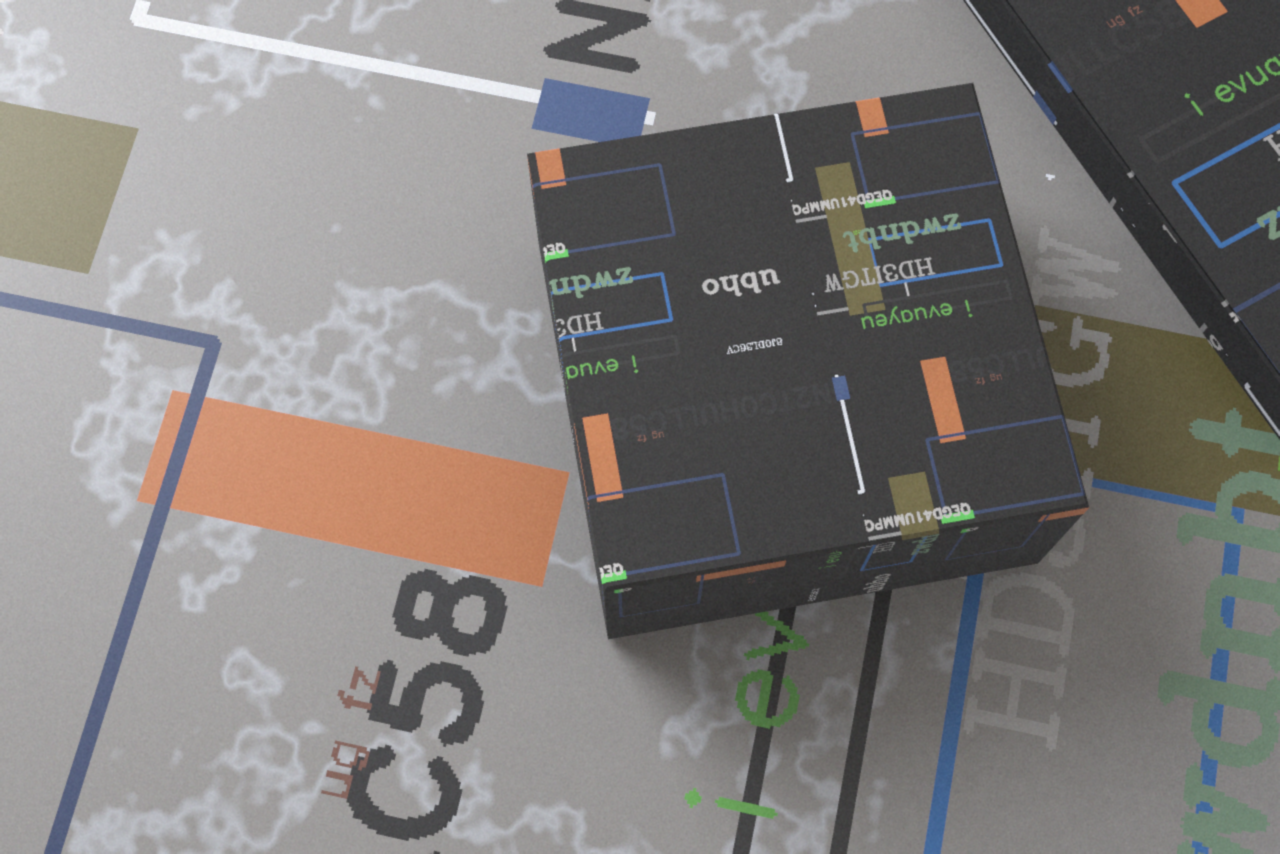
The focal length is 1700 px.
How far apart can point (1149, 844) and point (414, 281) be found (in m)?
0.212

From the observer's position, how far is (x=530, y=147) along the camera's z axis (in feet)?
1.392

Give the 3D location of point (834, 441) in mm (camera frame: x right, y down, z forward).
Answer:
(40, 3, 349)

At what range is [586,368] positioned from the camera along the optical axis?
0.354 metres

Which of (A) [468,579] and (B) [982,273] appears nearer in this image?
(B) [982,273]

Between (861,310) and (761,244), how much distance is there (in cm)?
2.6

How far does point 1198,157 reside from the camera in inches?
15.93

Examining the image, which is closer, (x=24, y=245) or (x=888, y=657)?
(x=888, y=657)

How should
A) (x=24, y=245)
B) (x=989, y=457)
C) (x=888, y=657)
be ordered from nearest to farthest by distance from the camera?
(x=989, y=457) < (x=888, y=657) < (x=24, y=245)

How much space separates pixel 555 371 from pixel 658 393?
59mm

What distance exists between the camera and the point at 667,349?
0.355 metres

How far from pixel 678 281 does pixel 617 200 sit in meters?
0.023

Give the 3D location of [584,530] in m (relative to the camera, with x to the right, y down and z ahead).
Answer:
(-0.013, 0.024, 0.393)

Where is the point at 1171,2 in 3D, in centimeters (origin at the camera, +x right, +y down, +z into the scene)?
(13.0, -10.4, 41.8)

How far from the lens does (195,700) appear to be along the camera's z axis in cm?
38.0

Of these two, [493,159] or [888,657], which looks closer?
[888,657]

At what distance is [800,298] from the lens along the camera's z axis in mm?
359

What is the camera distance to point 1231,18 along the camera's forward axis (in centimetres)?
41.7

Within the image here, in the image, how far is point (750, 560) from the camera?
341mm

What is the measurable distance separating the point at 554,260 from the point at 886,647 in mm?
115

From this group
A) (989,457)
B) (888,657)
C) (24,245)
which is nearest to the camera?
(989,457)

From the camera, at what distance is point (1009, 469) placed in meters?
0.347

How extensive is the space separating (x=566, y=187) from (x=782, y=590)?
99mm
